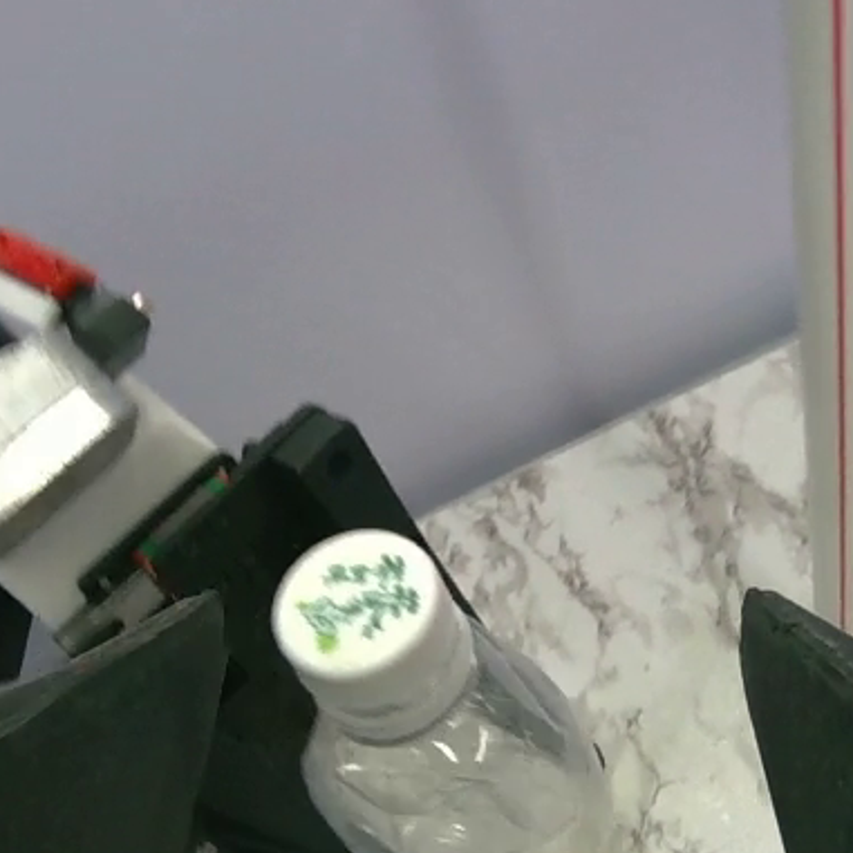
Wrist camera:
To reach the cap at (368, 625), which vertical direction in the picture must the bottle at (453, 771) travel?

up

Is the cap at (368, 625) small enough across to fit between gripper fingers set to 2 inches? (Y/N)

Y

